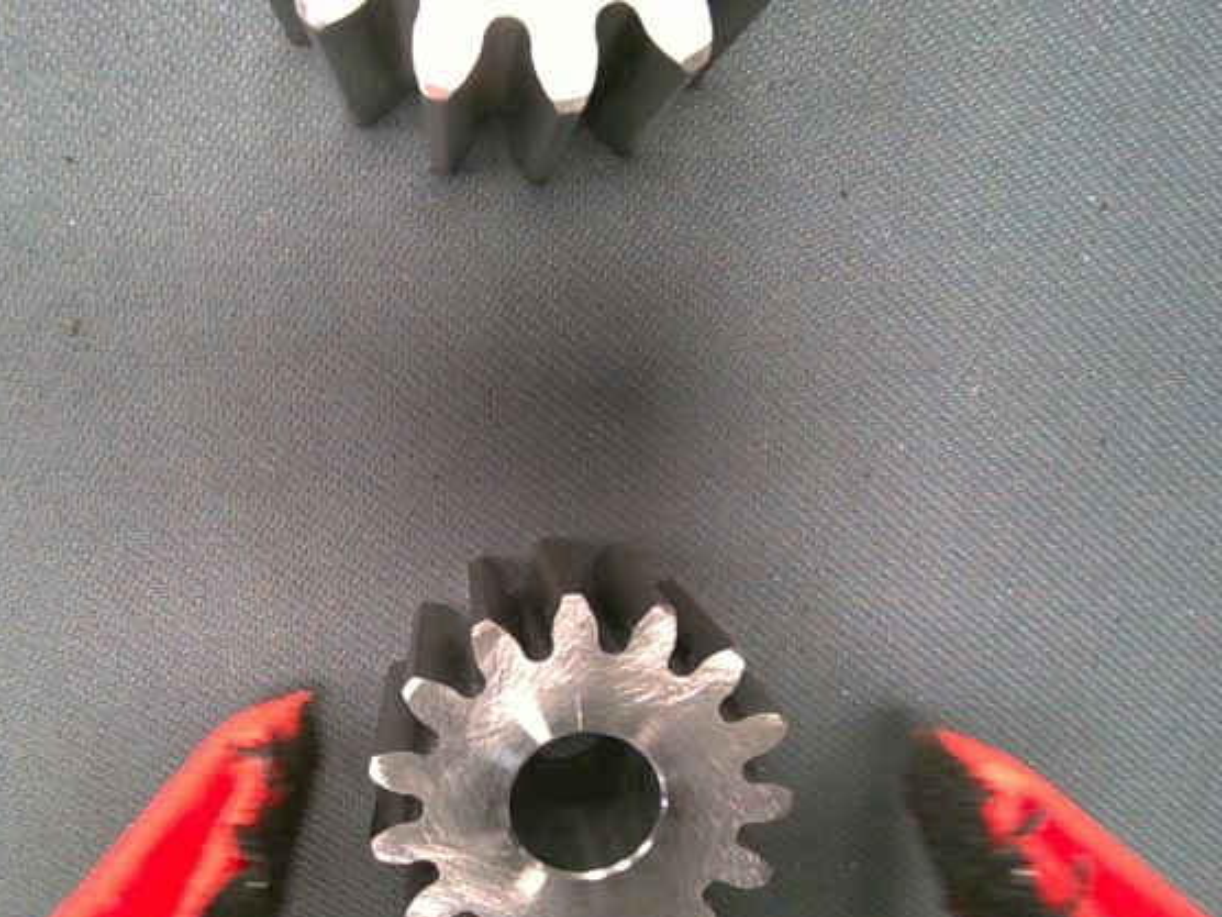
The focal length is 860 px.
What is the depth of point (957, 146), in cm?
10.0
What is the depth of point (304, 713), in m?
0.101
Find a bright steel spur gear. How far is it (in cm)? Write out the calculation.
Location: (521, 834)
Opposite edges: (380, 722), (781, 815)
Size in the image = sqrt((781 - 380)^2 + (815 - 722)^2) = 412 px
Real size: about 4.2 cm
Depth = focal length * real size / size in the image = 860 * 4.2 / 412 = 8.8 cm
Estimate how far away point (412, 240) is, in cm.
9.4
